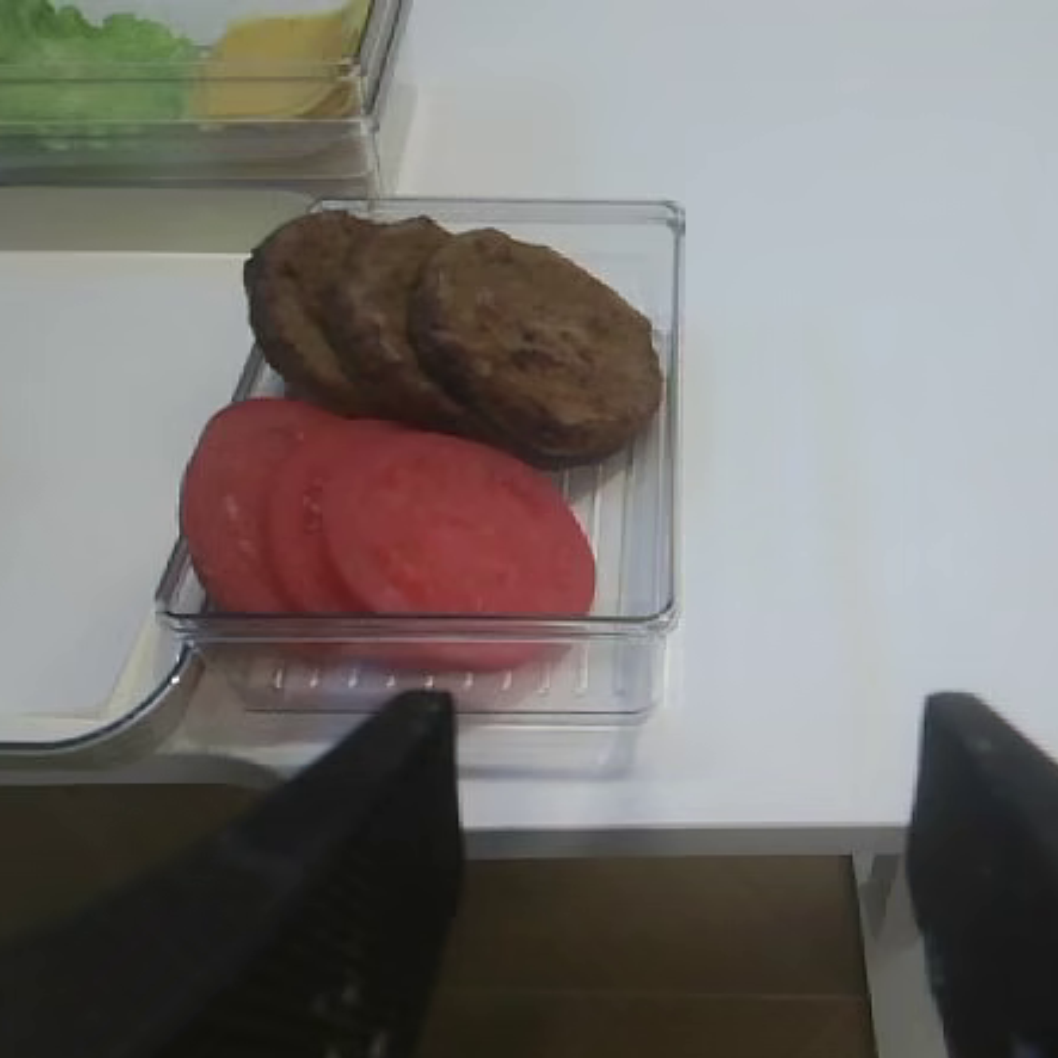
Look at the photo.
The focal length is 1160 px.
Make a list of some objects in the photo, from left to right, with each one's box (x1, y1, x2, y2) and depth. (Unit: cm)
clear plastic container: [158, 198, 683, 724], 34.5 cm
red tomato slice: [179, 399, 337, 611], 32.3 cm
yellow cheese slice: [191, 0, 370, 119], 48.0 cm
brown burger patty: [244, 210, 375, 413], 37.0 cm
red tomato slice: [265, 420, 406, 614], 31.1 cm
red tomato slice: [320, 435, 595, 671], 33.2 cm
brown burger patty: [327, 217, 470, 432], 36.4 cm
brown burger patty: [408, 229, 664, 466], 38.5 cm

